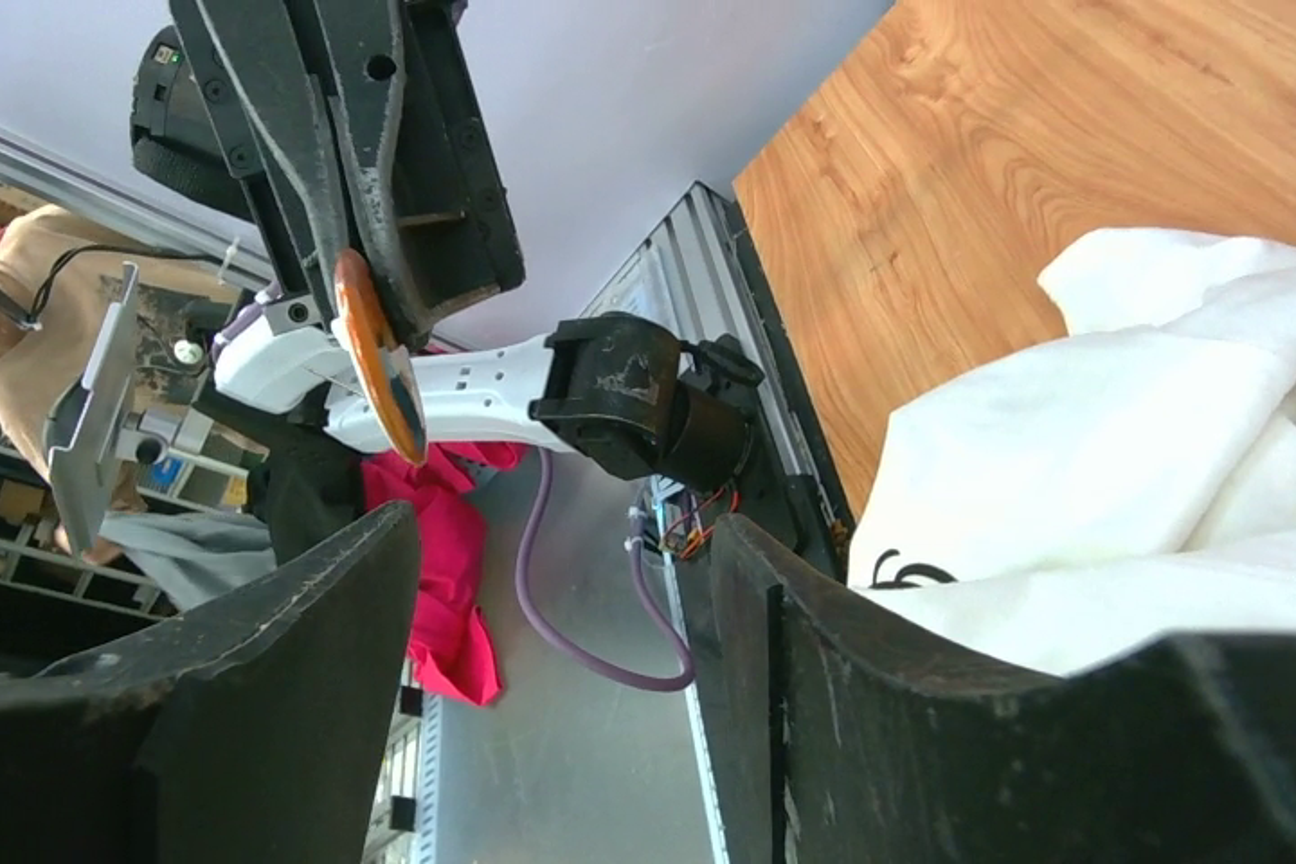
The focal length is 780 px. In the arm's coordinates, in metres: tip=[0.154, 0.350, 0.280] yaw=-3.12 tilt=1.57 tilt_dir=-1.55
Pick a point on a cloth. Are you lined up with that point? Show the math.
Cloth: pixel (1118, 494)
Going straight down, the gripper lands at: (1168, 767)
Offset right in the image ≈ 0.044 m (measured in the arm's xy plane; from this camera angle, the point appears left of the landing spot)
Offset up in the image ≈ 0.061 m
Image right, in the arm's axes = (cos(yaw), sin(yaw)) = (cos(-3.12), sin(-3.12)) = (-1.000, -0.022)
Image up, in the arm's axes = (-sin(yaw), cos(yaw)) = (0.022, -1.000)
Move = offset right * image right + offset up * image up = 0.044 * (-1.000, -0.022) + 0.061 * (0.022, -1.000) = (-0.043, -0.062) m
Goal = tip + move = (0.154, 0.350) + (-0.043, -0.062) = (0.111, 0.288) m
Distance to move = sqrt((-0.043)^2 + (-0.062)^2) = 0.075 m
Lined up (within 0.02 m)? 0.075 >= 0.02, so no
